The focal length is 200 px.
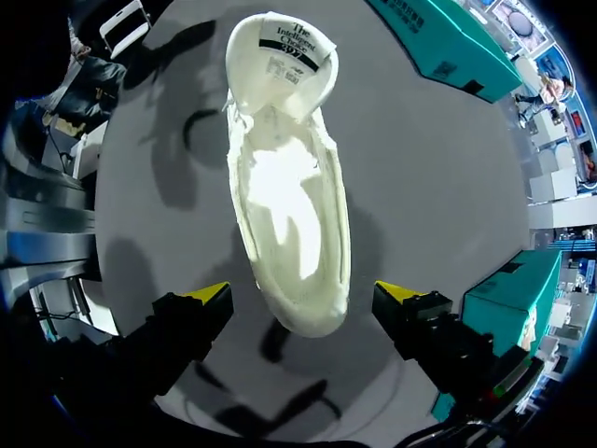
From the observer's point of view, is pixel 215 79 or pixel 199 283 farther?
pixel 215 79

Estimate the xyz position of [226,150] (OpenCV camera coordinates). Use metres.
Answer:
(-0.094, -0.079, 0.222)

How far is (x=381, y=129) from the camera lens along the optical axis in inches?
9.36

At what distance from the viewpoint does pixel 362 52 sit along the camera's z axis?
0.249 m

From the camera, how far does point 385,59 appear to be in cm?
25.2

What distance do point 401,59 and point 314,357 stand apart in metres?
0.518

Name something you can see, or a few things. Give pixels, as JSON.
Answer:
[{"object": "shoe", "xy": [290, 225]}]

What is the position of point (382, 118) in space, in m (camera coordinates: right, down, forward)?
(0.113, -0.137, 0.240)

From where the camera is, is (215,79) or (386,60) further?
(386,60)

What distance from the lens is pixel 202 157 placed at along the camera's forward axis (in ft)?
0.719

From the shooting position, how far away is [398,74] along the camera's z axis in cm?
25.0

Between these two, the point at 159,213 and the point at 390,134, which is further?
the point at 390,134

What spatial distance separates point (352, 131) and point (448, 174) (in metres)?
0.168

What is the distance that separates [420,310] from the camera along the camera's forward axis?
6.4 cm

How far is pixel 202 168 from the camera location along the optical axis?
0.715 feet

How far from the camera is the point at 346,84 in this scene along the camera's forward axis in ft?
0.787

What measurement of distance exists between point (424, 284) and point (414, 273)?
28mm

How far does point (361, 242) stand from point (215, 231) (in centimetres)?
17.1
